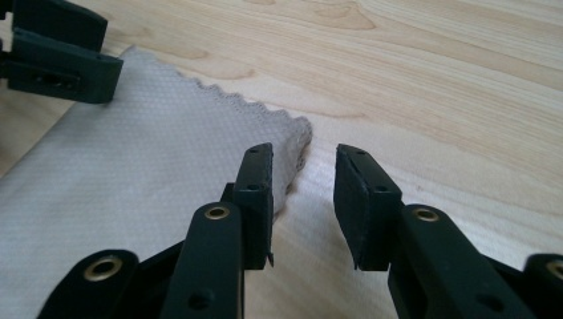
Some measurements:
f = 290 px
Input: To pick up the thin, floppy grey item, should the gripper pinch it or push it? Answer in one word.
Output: Pinch
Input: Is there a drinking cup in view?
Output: No, there is no drinking cup in view.
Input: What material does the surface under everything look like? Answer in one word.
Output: Wood
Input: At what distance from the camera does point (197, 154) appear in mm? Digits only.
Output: 141
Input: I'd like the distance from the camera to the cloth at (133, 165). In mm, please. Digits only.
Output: 141
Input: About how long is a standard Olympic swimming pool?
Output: A standard Olympic swimming pool is 50 metres long.
